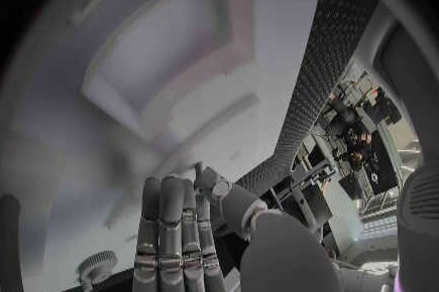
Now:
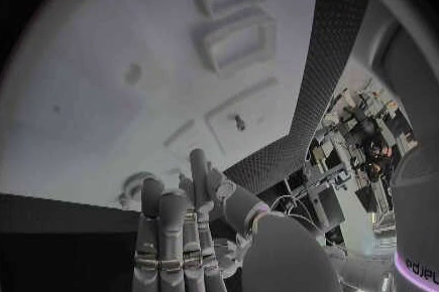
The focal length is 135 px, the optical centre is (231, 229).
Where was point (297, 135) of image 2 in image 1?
[284, 147]
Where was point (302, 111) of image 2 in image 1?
[291, 122]
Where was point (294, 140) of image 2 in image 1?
[280, 152]
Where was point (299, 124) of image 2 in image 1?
[287, 137]
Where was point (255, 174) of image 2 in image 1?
hidden
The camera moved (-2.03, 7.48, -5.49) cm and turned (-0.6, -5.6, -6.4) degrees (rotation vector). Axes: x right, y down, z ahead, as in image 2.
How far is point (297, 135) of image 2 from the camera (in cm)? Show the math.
In image 1: (284, 147)
Lens distortion: too large to triangulate
Depth ≈ 31.5 cm
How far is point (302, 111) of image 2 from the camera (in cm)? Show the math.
In image 1: (291, 122)
Lens distortion: too large to triangulate
Depth ≈ 22.8 cm
